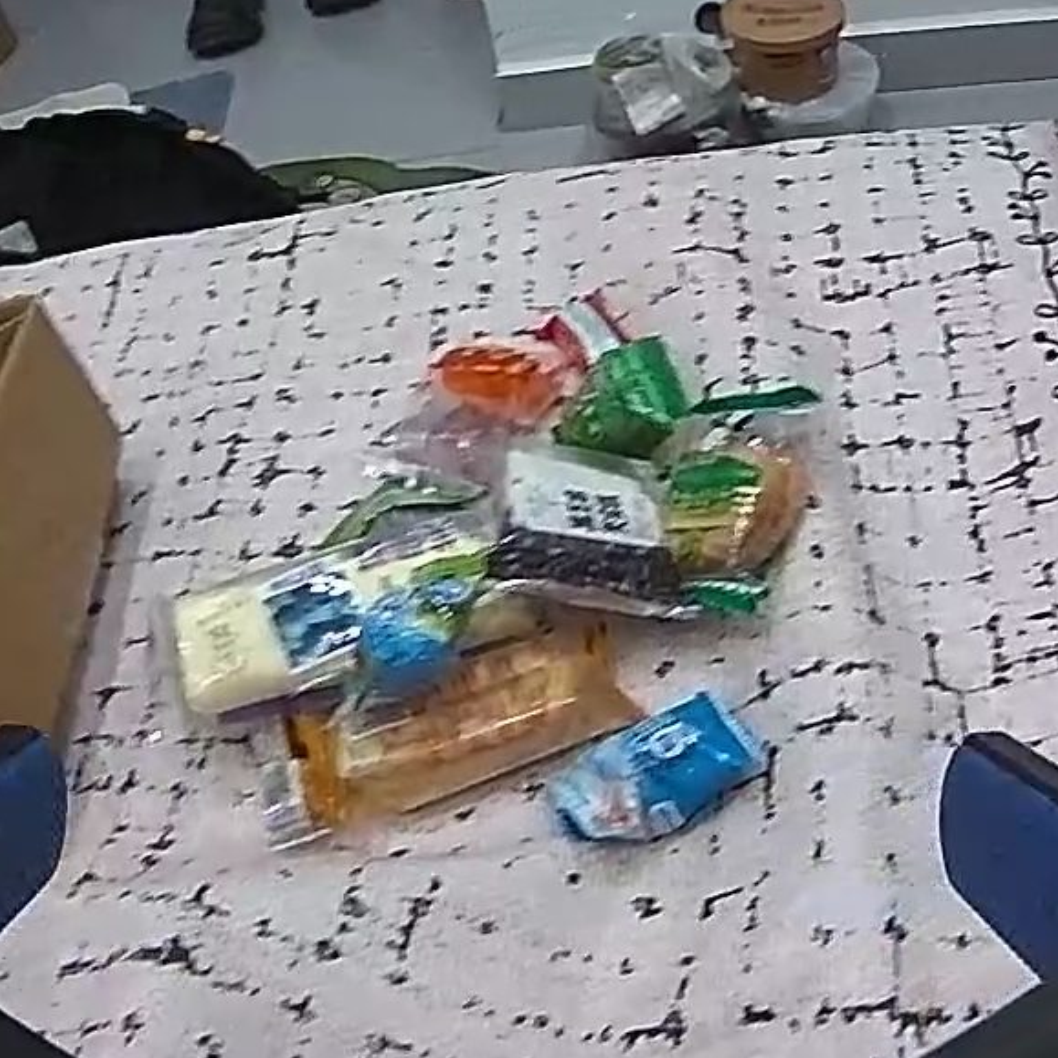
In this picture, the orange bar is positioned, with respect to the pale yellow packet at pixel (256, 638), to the right.
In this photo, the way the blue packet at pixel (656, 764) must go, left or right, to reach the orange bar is left.
